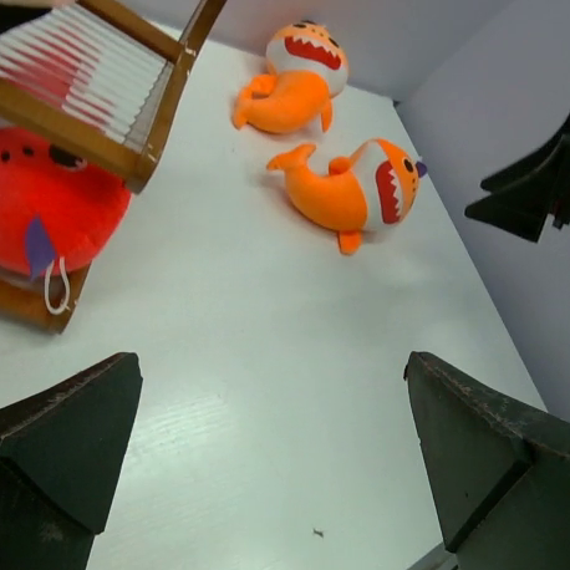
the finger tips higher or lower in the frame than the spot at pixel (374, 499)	higher
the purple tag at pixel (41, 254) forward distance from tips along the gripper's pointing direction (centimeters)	13
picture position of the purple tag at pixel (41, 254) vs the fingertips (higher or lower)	higher
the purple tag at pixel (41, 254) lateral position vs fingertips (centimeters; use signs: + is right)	-14
